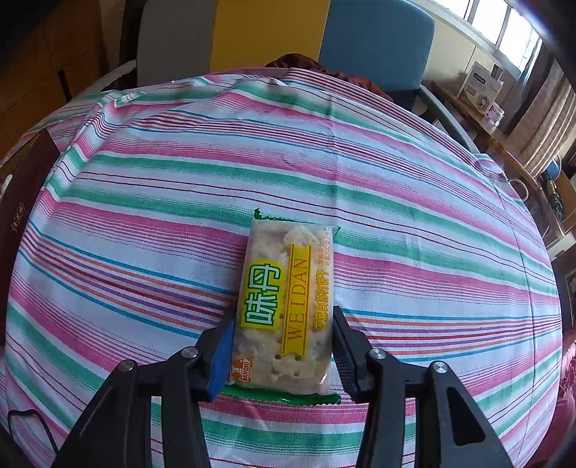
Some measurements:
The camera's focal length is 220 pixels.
(1) Give me the range from the camera to the point at x=259, y=107.
Solution: 219 mm
(2) Distance of the point at x=323, y=97 from the lens?
Solution: 227 mm
(3) Estimate the real-world distance between the point at x=290, y=287 and the point at x=127, y=134.
Solution: 243 mm
(4) Relative to the camera, is the point at x=409, y=301 nearer than the point at x=127, y=134? Return a boolean.
Solution: true
(5) Pick the farther one: the point at x=232, y=218 or the point at x=290, y=287.
Solution: the point at x=232, y=218
(6) The point at x=320, y=361 from the point at x=409, y=301, distance?
Solution: 87 mm
